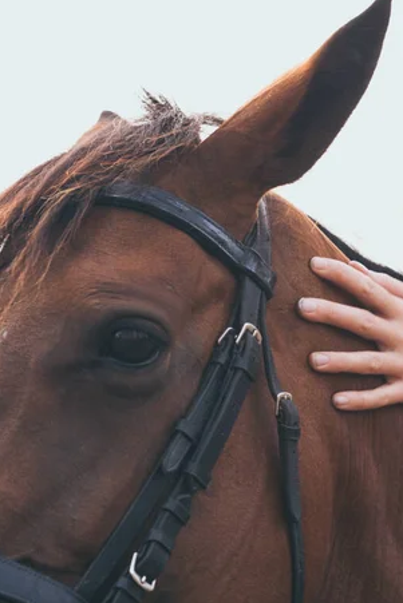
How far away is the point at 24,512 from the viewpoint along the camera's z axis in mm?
2106

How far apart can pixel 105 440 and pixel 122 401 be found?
0.10m

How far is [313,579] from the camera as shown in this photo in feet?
8.17

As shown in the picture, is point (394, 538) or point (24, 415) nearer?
point (24, 415)

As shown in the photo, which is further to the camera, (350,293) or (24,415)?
(350,293)

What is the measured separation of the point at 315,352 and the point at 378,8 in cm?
88

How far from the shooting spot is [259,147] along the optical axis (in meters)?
2.46

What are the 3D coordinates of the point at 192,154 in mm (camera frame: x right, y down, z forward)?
(-25, -390, 2556)

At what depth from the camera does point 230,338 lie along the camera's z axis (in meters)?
2.39

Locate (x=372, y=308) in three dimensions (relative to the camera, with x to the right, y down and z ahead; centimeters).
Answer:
(49, 2, 272)

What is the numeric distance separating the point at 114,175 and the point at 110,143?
142 millimetres

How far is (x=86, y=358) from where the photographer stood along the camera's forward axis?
2.21 metres

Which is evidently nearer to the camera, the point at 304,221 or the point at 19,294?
the point at 19,294

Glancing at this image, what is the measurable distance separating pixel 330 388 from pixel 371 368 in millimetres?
130

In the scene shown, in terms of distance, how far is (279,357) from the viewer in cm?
250

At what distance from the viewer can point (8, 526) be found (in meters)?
2.09

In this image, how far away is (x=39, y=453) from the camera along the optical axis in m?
2.14

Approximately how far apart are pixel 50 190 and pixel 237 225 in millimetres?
494

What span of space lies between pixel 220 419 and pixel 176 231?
0.49 metres

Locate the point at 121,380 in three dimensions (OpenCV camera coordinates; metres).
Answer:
(-0.19, 0.18, 2.23)

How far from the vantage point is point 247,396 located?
2.40 m
